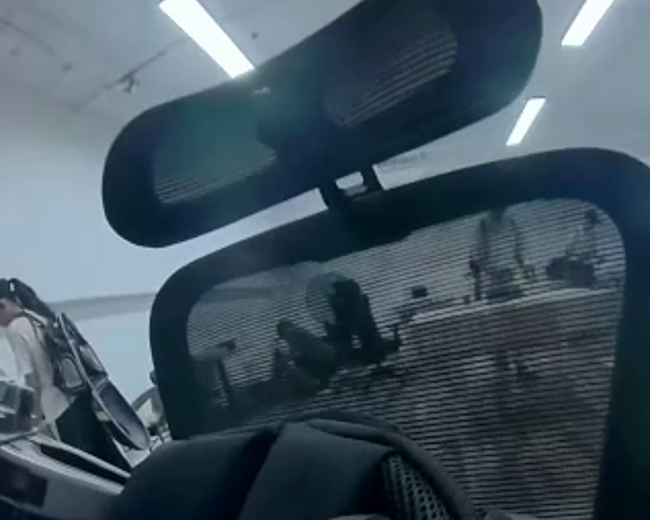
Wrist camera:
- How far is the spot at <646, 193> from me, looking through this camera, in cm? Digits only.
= 14.6
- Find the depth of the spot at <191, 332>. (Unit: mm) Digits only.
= 382
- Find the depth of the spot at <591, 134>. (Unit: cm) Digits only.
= 430.4
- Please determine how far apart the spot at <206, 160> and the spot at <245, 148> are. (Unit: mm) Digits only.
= 38
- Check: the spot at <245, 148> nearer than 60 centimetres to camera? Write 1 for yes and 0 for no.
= 1
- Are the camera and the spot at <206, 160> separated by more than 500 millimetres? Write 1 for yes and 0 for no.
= 0
